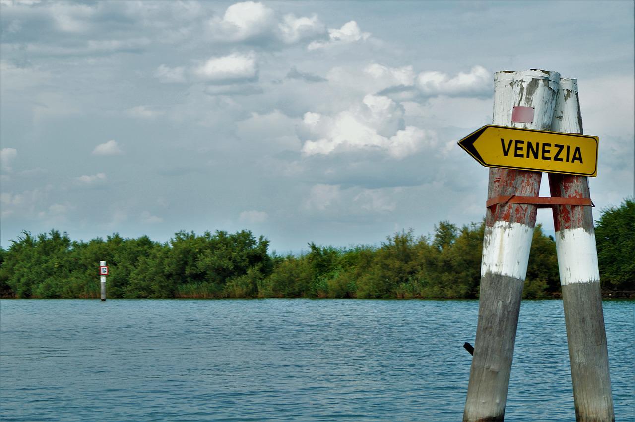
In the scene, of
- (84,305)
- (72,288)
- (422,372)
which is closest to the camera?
(422,372)

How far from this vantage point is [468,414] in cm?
608

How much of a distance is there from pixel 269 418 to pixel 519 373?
20.8ft

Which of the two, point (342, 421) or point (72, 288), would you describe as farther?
point (72, 288)

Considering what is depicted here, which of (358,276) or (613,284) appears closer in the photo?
(613,284)

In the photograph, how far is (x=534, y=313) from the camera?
105 ft

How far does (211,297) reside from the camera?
55.5 m

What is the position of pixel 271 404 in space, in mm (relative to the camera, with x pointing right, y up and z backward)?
(-783, -3266, -12648)

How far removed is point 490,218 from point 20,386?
1222cm

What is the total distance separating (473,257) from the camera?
43062 mm

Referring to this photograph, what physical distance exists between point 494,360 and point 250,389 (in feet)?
29.9

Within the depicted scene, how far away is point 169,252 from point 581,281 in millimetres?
52159

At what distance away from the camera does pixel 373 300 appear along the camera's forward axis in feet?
148

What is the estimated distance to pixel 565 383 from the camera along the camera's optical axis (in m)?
14.2

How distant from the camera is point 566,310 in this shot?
635 centimetres

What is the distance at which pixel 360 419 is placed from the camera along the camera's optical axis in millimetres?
11242

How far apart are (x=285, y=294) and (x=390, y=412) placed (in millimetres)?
40812

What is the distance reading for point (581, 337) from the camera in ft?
20.6

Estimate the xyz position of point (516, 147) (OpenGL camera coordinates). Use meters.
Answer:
(1.60, 0.52, -6.03)

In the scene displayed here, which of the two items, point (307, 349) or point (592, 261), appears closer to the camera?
point (592, 261)

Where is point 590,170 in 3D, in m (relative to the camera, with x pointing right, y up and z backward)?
(2.27, 0.34, -6.22)

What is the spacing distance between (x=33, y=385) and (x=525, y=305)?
26.8 m

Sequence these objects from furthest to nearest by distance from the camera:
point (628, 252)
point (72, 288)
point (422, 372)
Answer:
point (72, 288) → point (628, 252) → point (422, 372)
